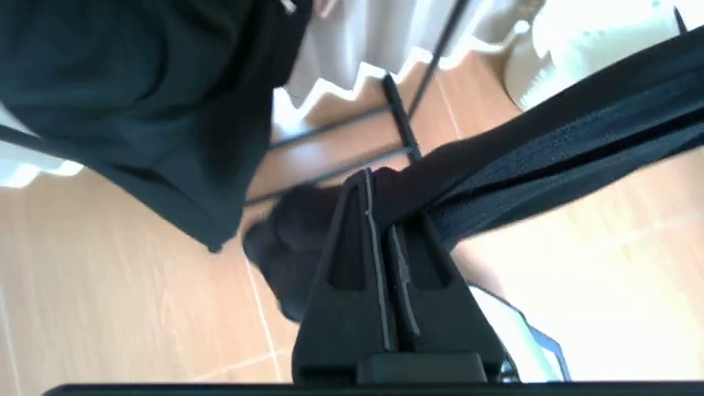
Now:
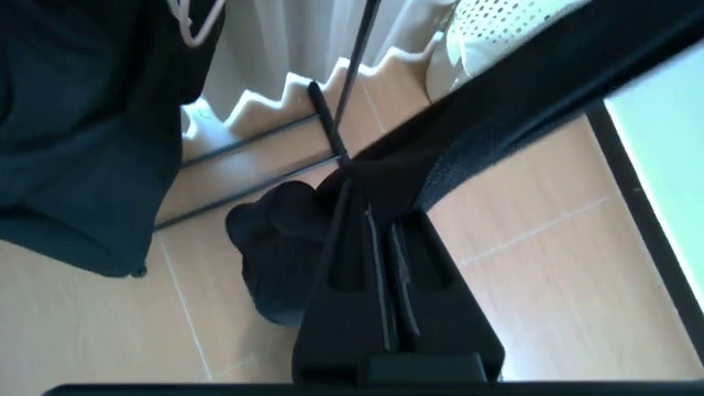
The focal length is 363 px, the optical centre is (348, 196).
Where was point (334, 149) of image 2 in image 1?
[405, 141]
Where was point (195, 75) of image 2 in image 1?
[286, 59]
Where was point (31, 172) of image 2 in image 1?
[160, 141]
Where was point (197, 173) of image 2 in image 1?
[271, 159]
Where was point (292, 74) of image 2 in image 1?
[366, 65]
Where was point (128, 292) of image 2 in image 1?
[205, 265]
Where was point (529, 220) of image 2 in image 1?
[612, 227]
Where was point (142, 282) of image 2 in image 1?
[217, 257]
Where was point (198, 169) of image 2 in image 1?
[272, 156]
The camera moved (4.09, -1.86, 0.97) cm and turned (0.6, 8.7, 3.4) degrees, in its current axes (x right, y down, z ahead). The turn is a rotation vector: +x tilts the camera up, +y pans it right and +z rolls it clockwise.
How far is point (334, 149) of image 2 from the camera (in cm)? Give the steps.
Match in image 1: (405, 141)
Lens distortion: small
Corrected for the turn = (405, 141) rotated by (-0.6, -8.7, -3.4) degrees = (346, 144)
Shift in x = 346 - 334 = 12 px
Pixels from centre = 346 - 348 = -2 px
Depth = (focal length * move right - pixels from centre * move ahead) / shift = (363 * 4.09 - (-2) * 0.97) / 12 = (1484.67 - (-1.94)) / 12 = 1486.61 / 12 = 123.9 cm
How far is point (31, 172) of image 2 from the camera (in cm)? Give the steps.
Match in image 1: (160, 141)
Lens distortion: small
Corrected for the turn = (160, 141) rotated by (-0.6, -8.7, -3.4) degrees = (81, 154)
Shift in x = 81 - 31 = 50 px
Pixels from centre = 81 - 348 = -267 px
Depth = (focal length * move right - pixels from centre * move ahead) / shift = (363 * 4.09 - (-267) * 0.97) / 50 = (1484.67 - (-258.99)) / 50 = 1743.66 / 50 = 34.9 cm
